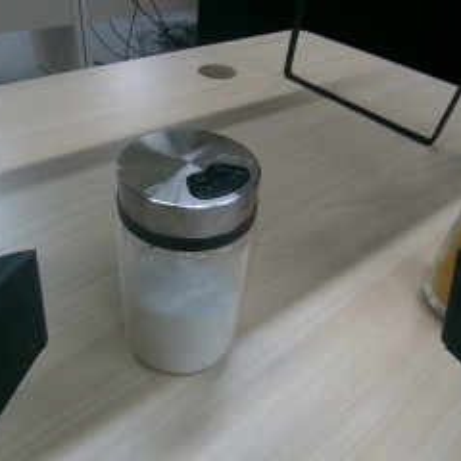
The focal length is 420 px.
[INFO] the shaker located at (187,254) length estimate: 136 mm
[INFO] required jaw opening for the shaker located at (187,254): 63 mm
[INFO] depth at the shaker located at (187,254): 185 mm
